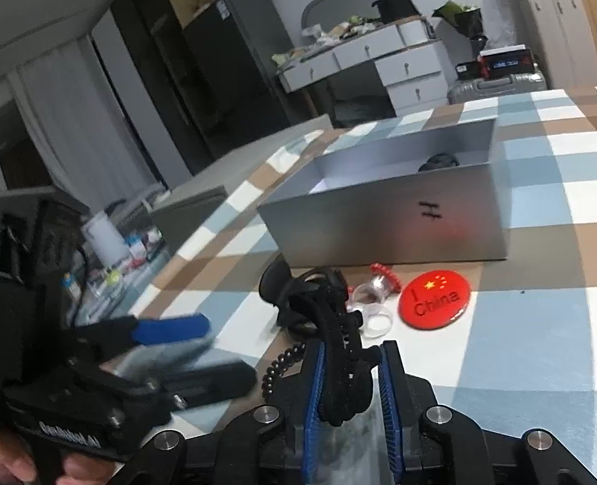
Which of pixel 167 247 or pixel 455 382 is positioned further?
pixel 167 247

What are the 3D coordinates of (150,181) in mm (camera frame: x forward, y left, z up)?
(3283, 1608, 661)

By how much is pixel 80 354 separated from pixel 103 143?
3.526m

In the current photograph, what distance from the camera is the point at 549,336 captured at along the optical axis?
117 mm

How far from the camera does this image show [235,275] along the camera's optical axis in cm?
33.8

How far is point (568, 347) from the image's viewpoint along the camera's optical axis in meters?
0.106

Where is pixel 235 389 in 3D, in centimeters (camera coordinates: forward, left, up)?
(13.4, 3.0, -6.3)

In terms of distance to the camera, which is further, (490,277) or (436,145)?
(436,145)

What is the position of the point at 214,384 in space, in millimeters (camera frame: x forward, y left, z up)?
(128, 37, -58)

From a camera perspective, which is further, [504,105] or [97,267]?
[97,267]

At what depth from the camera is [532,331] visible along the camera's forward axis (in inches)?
4.92

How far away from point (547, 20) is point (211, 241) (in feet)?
5.361

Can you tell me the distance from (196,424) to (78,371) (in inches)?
3.59

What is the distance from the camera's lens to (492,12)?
137.7 centimetres

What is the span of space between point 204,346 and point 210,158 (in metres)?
2.731

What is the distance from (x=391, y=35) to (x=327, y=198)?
5.422ft

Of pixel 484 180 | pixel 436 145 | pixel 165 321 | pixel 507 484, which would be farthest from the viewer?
pixel 436 145

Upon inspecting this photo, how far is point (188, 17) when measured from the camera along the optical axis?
2.028m

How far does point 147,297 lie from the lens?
417 millimetres

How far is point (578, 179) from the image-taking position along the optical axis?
0.195 m

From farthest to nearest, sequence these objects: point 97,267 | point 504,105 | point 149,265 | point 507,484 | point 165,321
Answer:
1. point 97,267
2. point 149,265
3. point 504,105
4. point 165,321
5. point 507,484

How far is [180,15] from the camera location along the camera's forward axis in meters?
1.987

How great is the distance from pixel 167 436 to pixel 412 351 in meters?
0.128
